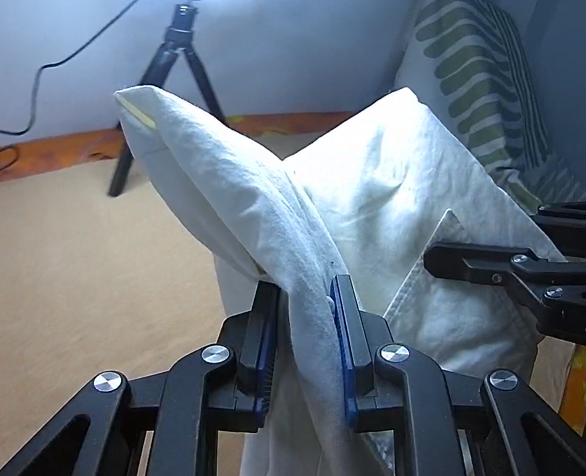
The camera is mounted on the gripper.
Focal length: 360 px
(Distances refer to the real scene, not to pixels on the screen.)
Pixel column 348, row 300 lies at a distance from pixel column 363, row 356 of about 1 inch.
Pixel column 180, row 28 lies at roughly 11 inches from the camera.
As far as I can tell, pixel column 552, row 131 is 38 inches from the camera.
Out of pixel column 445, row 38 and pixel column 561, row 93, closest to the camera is pixel column 445, row 38.
